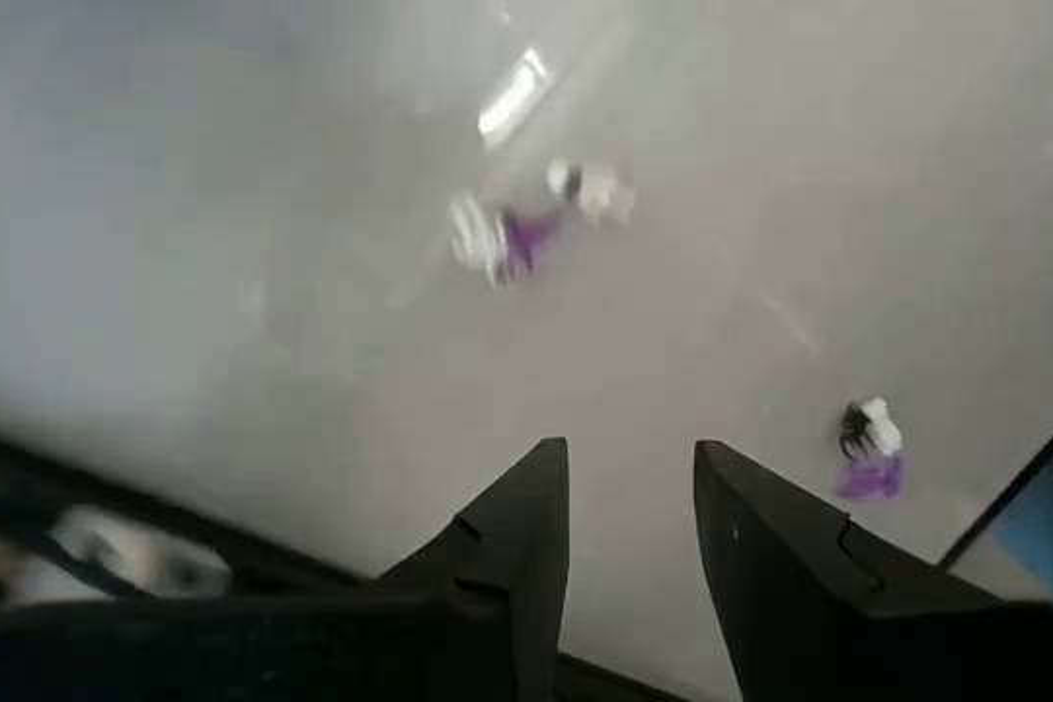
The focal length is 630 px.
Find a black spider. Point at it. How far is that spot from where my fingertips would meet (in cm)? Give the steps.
Where the fingertips would meet: pixel (635, 467), depth ≈ 11.0 cm
Black spider: pixel (855, 422), depth ≈ 33.6 cm
Ahead = object depth - fingertip depth = 33.6 - 11.0 = 22.6 cm
Right of the fingertips ≈ 13.9 cm
Down from the fingertips ≈ 1.6 cm
Straight-line distance = sqrt(ahead^2 + right^2 + down^2) = sqrt(22.6^2 + 13.9^2 + 1.6^2) = 26.6 cm
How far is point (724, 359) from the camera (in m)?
0.294
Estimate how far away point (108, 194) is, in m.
0.188
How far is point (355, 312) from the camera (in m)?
0.227
